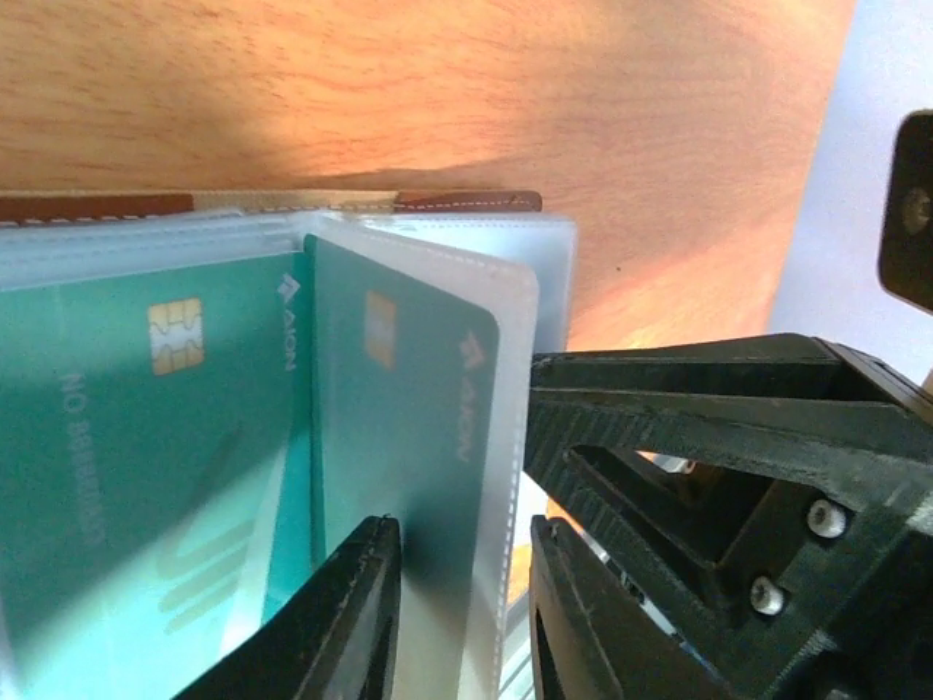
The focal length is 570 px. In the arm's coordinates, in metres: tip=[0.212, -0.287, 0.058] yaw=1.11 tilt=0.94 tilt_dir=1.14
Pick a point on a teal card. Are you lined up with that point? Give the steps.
Teal card: at (156, 387)
Spot straight below the gripper: (348, 483)
Offset right in the picture ≈ -0.025 m
Offset up in the picture ≈ 0.029 m
Picture right, in the arm's axes = (cos(yaw), sin(yaw)) = (cos(1.11), sin(1.11)) = (0.445, 0.896)
Picture up, in the arm's axes = (-sin(yaw), cos(yaw)) = (-0.896, 0.445)
Move = offset right × picture right + offset up × picture up = -0.025 × (0.445, 0.896) + 0.029 × (-0.896, 0.445) = (-0.037, -0.009) m
Target = tip + move = (0.212, -0.287) + (-0.037, -0.009) = (0.175, -0.296) m
Length of the move = √((-0.037)² + (-0.009)²) = 0.038 m
Lined up (within 0.02 m)? 0.038 ≥ 0.02, so no
